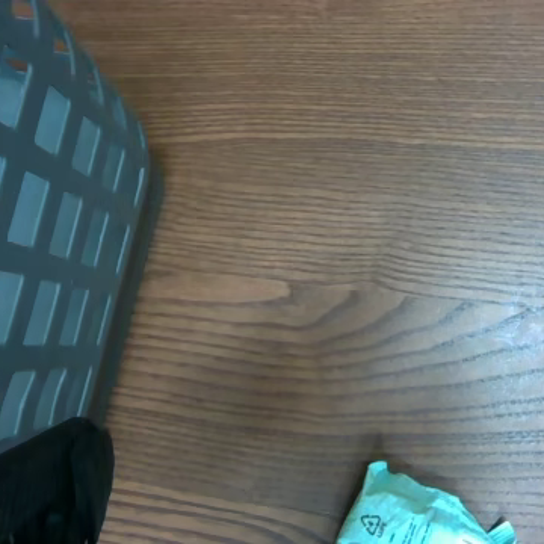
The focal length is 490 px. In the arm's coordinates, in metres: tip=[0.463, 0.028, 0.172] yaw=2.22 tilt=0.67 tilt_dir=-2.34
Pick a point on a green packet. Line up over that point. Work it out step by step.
Green packet: pixel (404, 513)
Where the gripper would land: (378, 400)
Offset right in the image ≈ 0.013 m
Offset up in the image ≈ -0.051 m
Image right, in the arm's axes = (cos(yaw), sin(yaw)) = (cos(2.22), sin(2.22)) = (-0.605, 0.797)
Image up, in the arm's axes = (-sin(yaw), cos(yaw)) = (-0.797, -0.605)
Move = offset right * image right + offset up * image up = 0.013 * (-0.605, 0.797) + (-0.051) * (-0.797, -0.605) = (0.033, 0.041) m
Target = tip + move = (0.463, 0.028) + (0.033, 0.041) = (0.496, 0.069) m
Distance to move = sqrt(0.033^2 + 0.041^2) = 0.053 m
Lined up before the move (within 0.02 m)? 0.053 >= 0.02, so no
